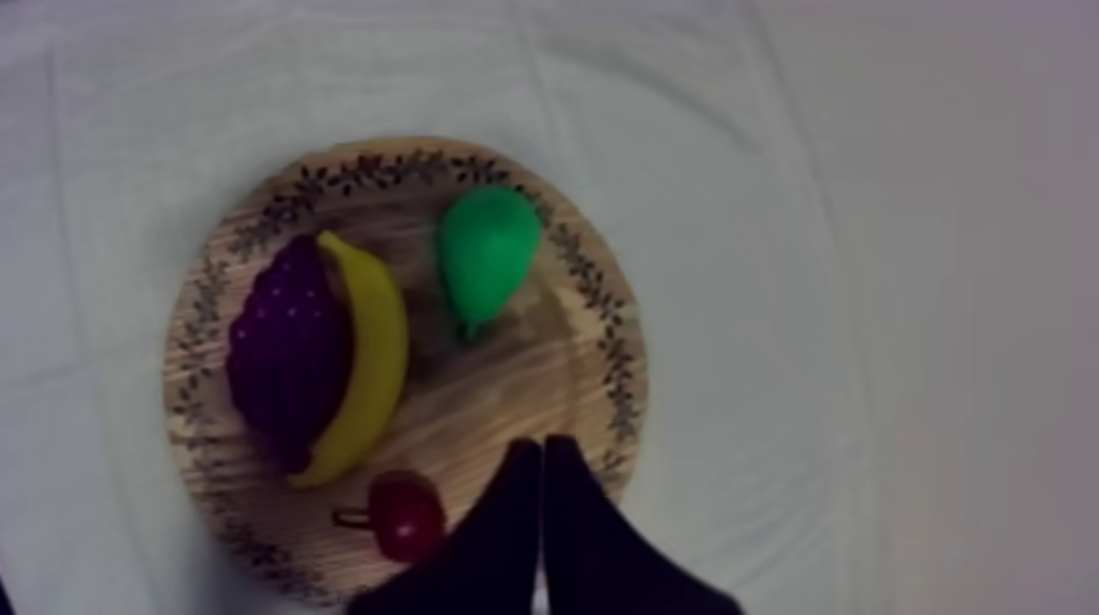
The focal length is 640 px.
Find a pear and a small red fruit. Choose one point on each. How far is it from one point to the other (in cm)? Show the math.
Pear: at (486, 249), depth ≈ 34.2 cm
Small red fruit: at (406, 514), depth ≈ 33.3 cm
Difference in the image plane ≈ 15.3 cm
Depth difference = 34.2 − 33.3 = 0.9 cm
Straight-line distance = √(difference in the image plane² + depth difference²) = √(15.3² + 0.9²) = 15.3 cm
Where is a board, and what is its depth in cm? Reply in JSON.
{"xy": [475, 390], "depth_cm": 39.3}
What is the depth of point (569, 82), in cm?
42.9
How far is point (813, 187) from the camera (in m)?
0.508
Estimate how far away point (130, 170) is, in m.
0.314
